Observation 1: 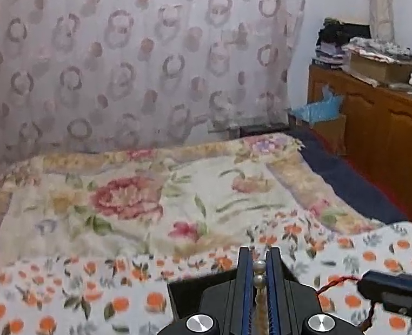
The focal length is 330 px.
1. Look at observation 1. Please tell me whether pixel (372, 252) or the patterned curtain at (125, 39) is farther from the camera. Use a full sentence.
Comparing pixel (372, 252) with the patterned curtain at (125, 39), the object at greater depth is the patterned curtain at (125, 39).
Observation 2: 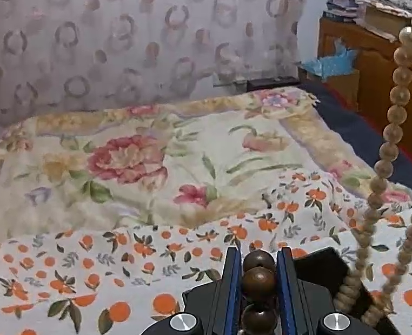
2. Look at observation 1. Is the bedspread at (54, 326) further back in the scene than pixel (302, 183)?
No.
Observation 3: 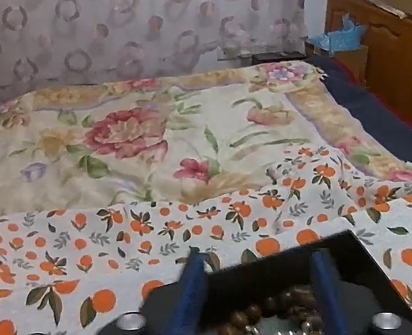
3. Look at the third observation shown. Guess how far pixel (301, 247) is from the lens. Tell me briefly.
The camera depth at pixel (301, 247) is 0.21 m.
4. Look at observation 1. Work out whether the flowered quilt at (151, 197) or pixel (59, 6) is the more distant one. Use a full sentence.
In terms of distance to the camera, between the flowered quilt at (151, 197) and pixel (59, 6) the larger belongs to pixel (59, 6).
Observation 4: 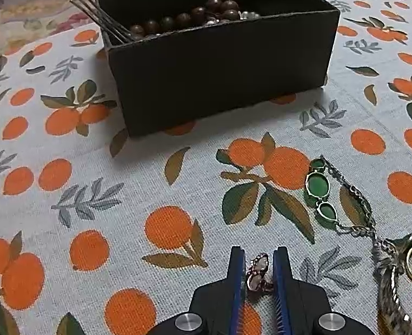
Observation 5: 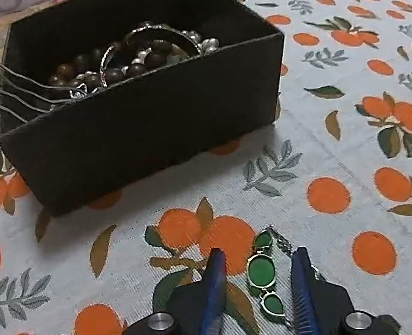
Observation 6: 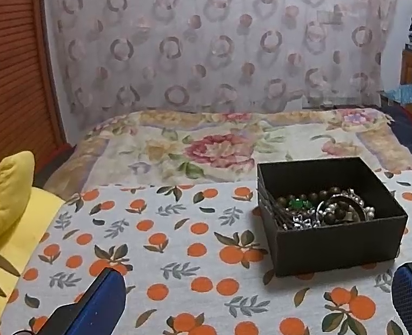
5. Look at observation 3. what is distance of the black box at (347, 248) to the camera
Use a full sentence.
From the lens, the black box at (347, 248) is about 0.21 m away.
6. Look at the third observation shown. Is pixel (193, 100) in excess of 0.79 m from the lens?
Yes.
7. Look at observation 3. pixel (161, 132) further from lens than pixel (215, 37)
No.
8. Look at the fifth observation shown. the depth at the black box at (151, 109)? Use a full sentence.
The range from the camera to the black box at (151, 109) is 0.13 m.
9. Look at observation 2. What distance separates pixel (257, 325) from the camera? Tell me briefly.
In camera coordinates, pixel (257, 325) has a depth of 0.11 m.
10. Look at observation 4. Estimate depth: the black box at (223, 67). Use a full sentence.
The black box at (223, 67) appears at a camera distance of 0.17 m.
